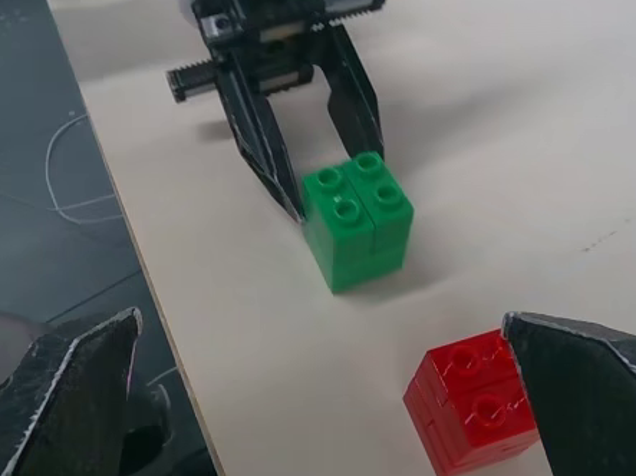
**Question:** Tell me the distance between the camera and the spot at pixel (279, 349).
[A] 3.8 in [B] 17.1 in [C] 8.0 in
**Answer:** C

**Question:** what depth is the spot at pixel (201, 323) at
[A] 8.2 in [B] 4.5 in
**Answer:** A

**Question:** Check whether the spot at pixel (240, 78) lies at a greater depth than the spot at pixel (2, 440).
[A] No [B] Yes
**Answer:** B

**Question:** Which is farther from the spot the photo was taken from, the spot at pixel (223, 63) or the spot at pixel (454, 379)?
[A] the spot at pixel (223, 63) [B] the spot at pixel (454, 379)
**Answer:** A

**Question:** Camera-to-spot at pixel (556, 397) range?
[A] 3.5 in [B] 1.8 in
**Answer:** A

